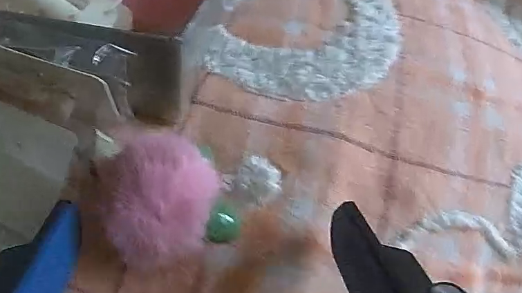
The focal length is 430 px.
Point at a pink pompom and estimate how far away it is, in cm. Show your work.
Location: (159, 188)
Edges: (158, 133), (161, 265)
Apparent size = sqrt((161 - 158)^2 + (265 - 133)^2) = 132 px
True size: about 3.6 cm
Distance from the camera = focal length * true size / apparent size = 430 * 3.6 / 132 = 11.7 cm
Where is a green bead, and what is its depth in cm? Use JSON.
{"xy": [224, 225], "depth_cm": 11.9}
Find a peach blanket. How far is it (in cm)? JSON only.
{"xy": [431, 50], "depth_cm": 17.3}
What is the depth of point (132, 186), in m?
0.109
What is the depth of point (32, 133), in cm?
12.8
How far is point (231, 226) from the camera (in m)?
0.120
